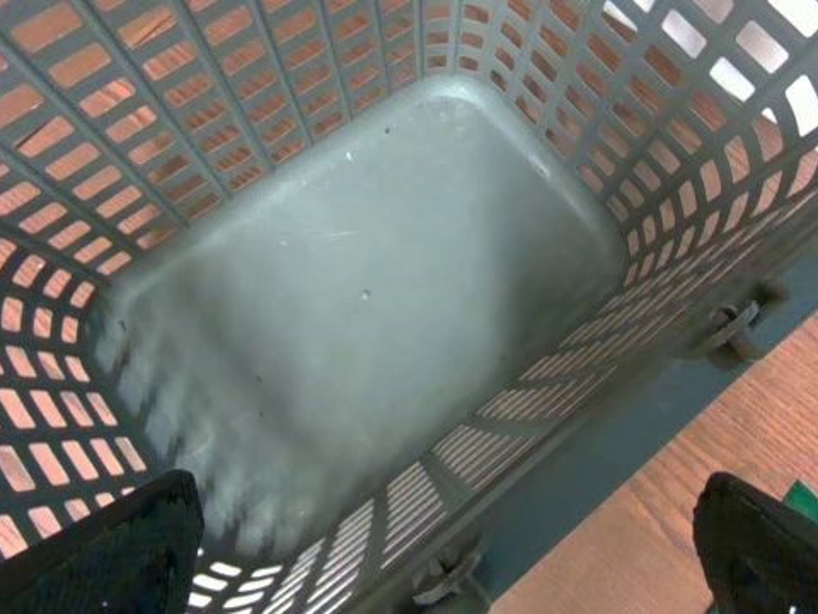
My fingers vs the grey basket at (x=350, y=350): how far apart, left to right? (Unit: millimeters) Left by 66 millimeters.
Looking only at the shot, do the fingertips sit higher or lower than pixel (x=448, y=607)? Higher.
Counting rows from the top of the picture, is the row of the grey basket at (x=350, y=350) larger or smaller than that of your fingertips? Smaller.
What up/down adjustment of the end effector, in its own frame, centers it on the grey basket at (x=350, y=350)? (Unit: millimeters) Down by 127 millimeters.
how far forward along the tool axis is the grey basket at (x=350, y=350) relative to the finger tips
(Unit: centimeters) 26.9 centimeters.
